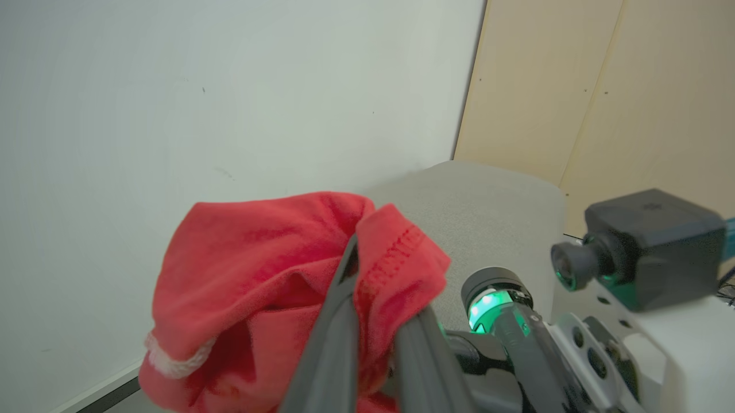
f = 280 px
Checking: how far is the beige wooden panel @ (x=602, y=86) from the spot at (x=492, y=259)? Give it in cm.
123.3 cm

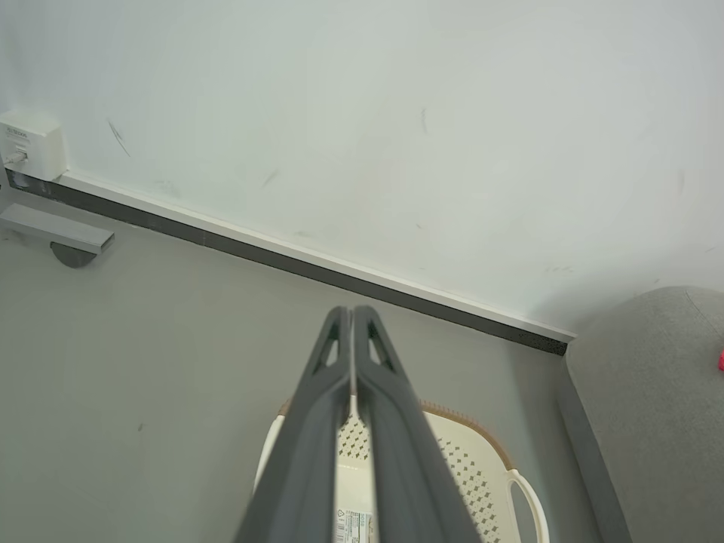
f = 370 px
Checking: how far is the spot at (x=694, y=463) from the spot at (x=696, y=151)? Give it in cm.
45.7 cm

